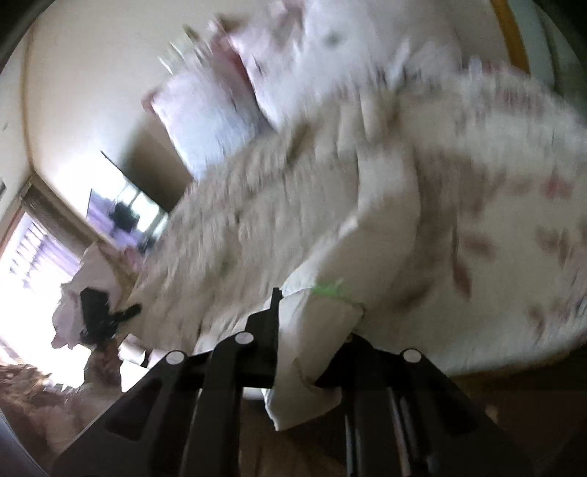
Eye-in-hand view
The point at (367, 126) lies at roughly 278mm from the camera.
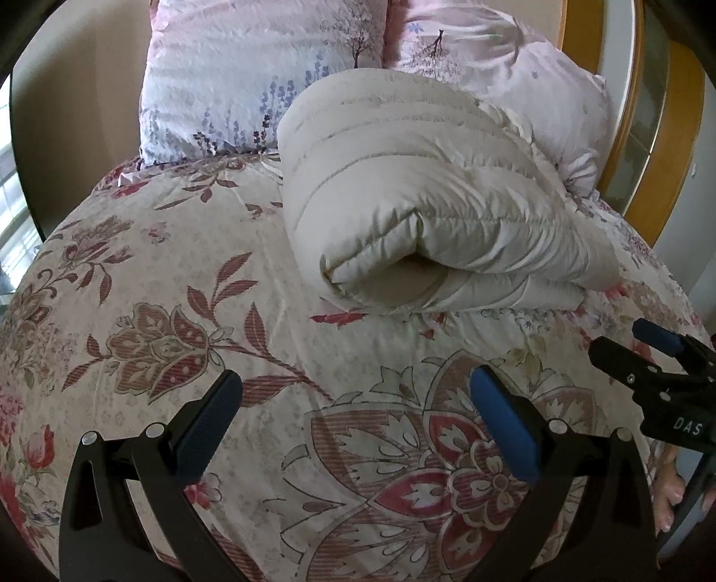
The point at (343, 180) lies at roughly 113mm from the camera.
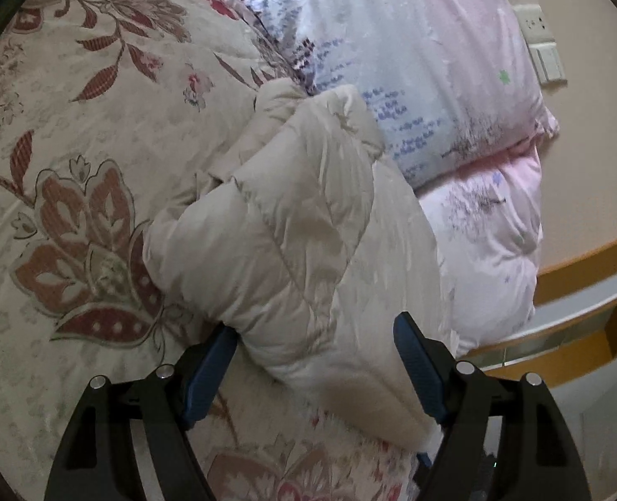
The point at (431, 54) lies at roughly 231mm from the camera.
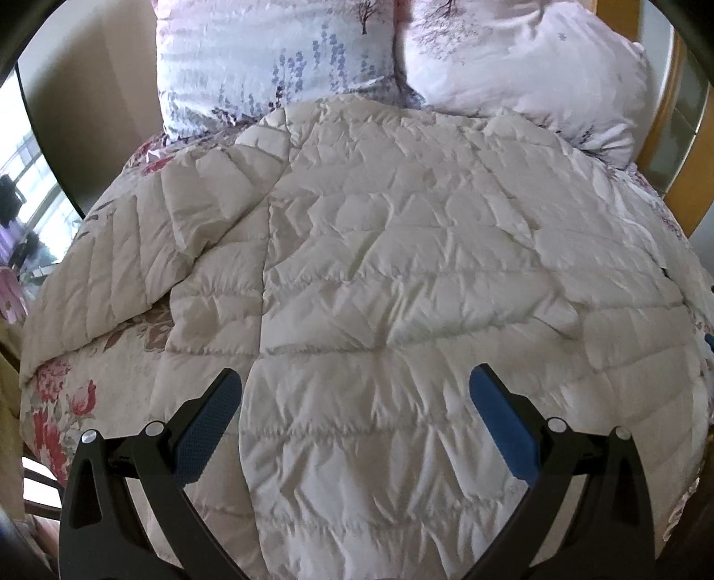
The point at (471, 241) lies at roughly 181mm from the camera.
